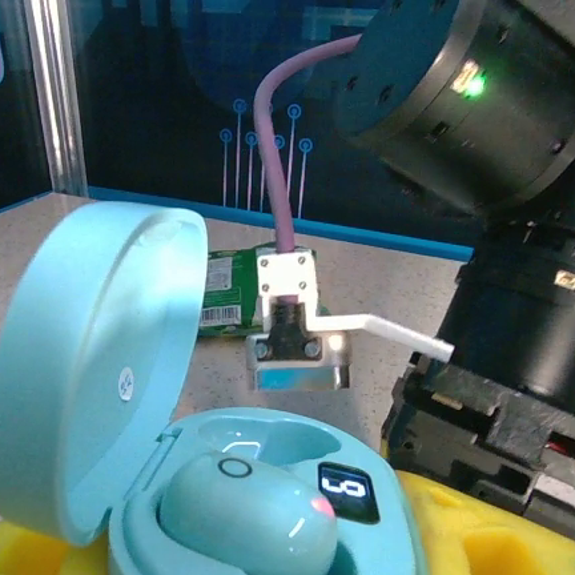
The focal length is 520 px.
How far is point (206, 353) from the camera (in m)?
0.397
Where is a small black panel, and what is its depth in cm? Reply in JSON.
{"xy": [344, 494], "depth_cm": 7.1}
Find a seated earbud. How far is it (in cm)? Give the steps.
Position in the image: (249, 519)
Edge pixels: (173, 476), (331, 559)
Size in pixels = sqrt((331 - 173)^2 + (559 - 476)^2) = 178 px
Real size ≈ 2.0 cm
Distance = focal length * real size / size in pixels = 520 * 2.0 / 178 = 5.8 cm
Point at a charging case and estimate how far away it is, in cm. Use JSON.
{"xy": [143, 426], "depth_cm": 8.6}
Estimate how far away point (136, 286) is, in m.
0.080
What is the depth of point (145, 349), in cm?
8.8
